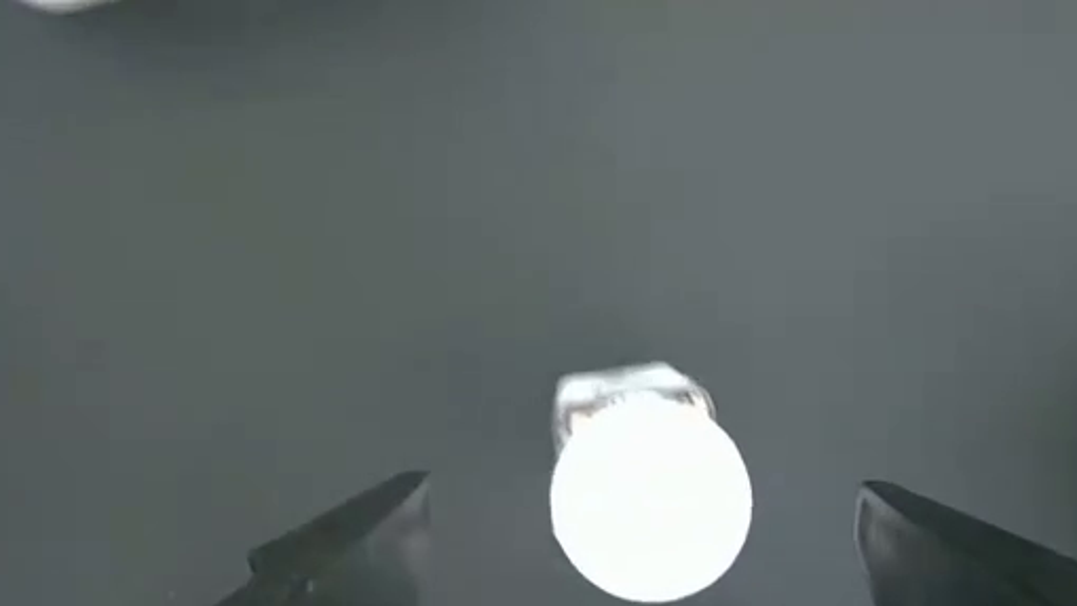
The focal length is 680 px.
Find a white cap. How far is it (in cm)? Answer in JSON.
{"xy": [651, 503], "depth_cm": 15.1}
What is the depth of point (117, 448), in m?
0.258
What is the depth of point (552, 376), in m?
0.257
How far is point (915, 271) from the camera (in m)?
0.255
